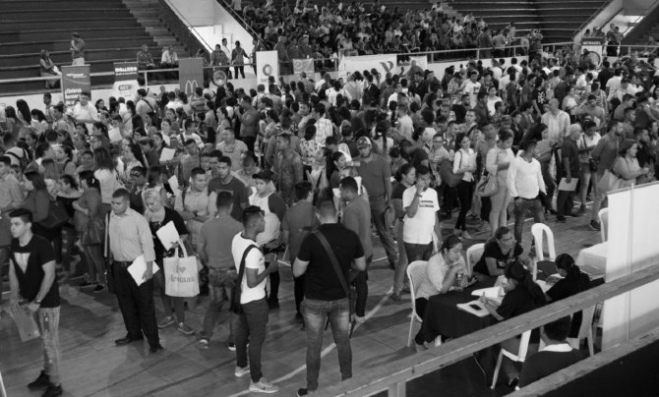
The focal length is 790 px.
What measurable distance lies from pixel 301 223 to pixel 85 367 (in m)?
2.37

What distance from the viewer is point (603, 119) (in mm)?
13477

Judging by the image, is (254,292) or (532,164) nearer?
(254,292)

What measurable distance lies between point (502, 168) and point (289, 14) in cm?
1834

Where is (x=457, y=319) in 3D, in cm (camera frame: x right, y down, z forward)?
(106, 101, 655)

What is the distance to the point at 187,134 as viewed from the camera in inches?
465

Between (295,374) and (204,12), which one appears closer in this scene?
(295,374)

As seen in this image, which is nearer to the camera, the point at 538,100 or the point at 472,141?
the point at 472,141

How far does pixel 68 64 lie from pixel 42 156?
1295cm

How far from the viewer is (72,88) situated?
1553cm

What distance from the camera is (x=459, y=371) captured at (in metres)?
6.77

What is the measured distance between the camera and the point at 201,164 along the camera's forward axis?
9727mm

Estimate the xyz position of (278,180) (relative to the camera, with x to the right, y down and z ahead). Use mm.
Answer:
(-644, -231, 10062)

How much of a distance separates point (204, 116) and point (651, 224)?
11.3 m

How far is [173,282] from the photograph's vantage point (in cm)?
749

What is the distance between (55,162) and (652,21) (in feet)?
91.1

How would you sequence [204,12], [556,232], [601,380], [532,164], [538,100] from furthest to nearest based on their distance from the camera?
1. [204,12]
2. [538,100]
3. [556,232]
4. [532,164]
5. [601,380]

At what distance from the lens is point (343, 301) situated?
6.05 m

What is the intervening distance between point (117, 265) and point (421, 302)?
2753 mm

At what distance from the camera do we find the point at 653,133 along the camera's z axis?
11672mm

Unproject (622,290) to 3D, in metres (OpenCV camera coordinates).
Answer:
(1.45, 0.46, 3.92)

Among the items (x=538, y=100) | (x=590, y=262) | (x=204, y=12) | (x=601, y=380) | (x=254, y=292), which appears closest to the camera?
(x=601, y=380)

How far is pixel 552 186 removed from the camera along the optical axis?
11461 millimetres
